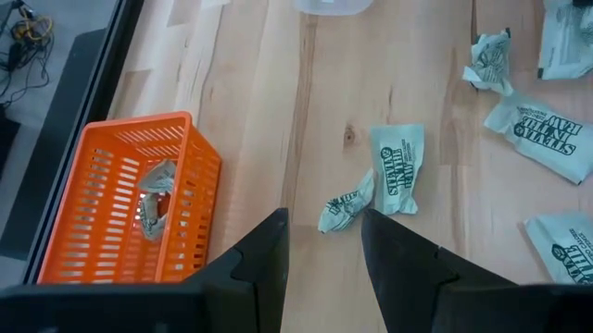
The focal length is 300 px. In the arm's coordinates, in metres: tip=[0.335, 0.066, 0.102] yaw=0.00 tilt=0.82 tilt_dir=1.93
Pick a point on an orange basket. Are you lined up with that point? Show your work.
Orange basket: pixel (102, 252)
Where the gripper would land if lowered vertically: (368, 253)
Error right in the image ≈ -0.214 m
Error up in the image ≈ 0.008 m
Image right, in the arm's axes = (cos(yaw), sin(yaw)) = (cos(0.00), sin(0.00)) = (1.000, 0.000)
Image up, in the arm's axes = (-sin(yaw), cos(yaw)) = (0.000, 1.000)
Move = error right × image right + error up × image up = -0.214 × (1.000, 0.000) + 0.008 × (0.000, 1.000) = (-0.214, 0.008) m
Goal = tip + move = (0.335, 0.066) + (-0.214, 0.008) = (0.121, 0.074) m
Length of the move = √((-0.214)² + 0.008²) = 0.214 m
Lined up (within 0.02 m)? 0.214 ≥ 0.02, so no
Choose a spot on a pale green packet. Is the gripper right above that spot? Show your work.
Pale green packet: pixel (396, 140)
Where the gripper would land if lowered vertically: (368, 253)
Error right in the image ≈ 0.027 m
Error up in the image ≈ 0.071 m
Image right, in the arm's axes = (cos(yaw), sin(yaw)) = (cos(0.00), sin(0.00)) = (1.000, 0.000)
Image up, in the arm's axes = (-sin(yaw), cos(yaw)) = (0.000, 1.000)
Move = error right × image right + error up × image up = 0.027 × (1.000, 0.000) + 0.071 × (0.000, 1.000) = (0.027, 0.071) m
Goal = tip + move = (0.335, 0.066) + (0.027, 0.071) = (0.362, 0.137) m
Length of the move = √(0.027² + 0.071²) = 0.076 m
Lined up (within 0.02 m)? 0.076 ≥ 0.02, so no
